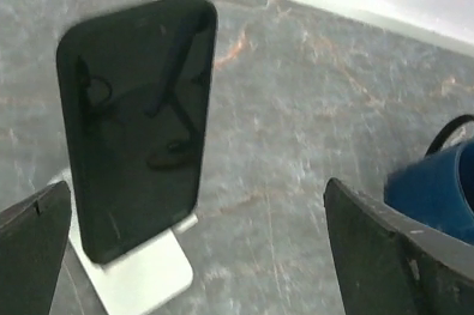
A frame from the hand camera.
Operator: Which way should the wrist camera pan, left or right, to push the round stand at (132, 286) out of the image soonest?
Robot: right
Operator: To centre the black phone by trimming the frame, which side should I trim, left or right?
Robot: right
